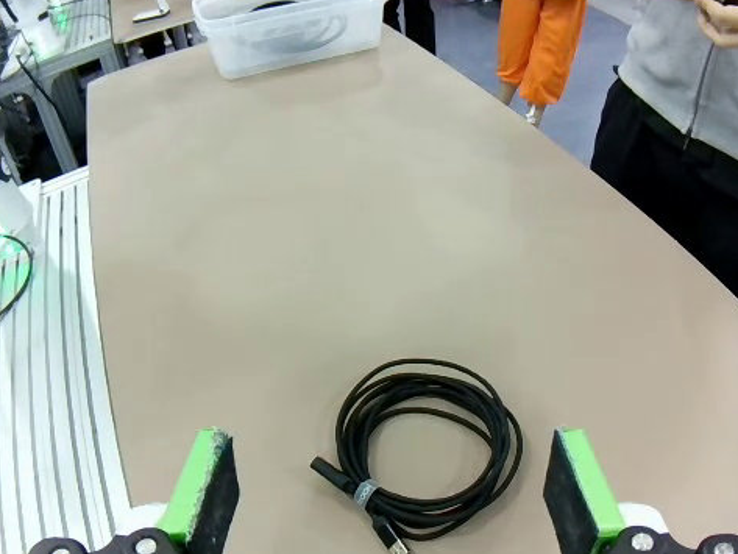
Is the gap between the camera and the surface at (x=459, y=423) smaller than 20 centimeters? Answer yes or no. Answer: no
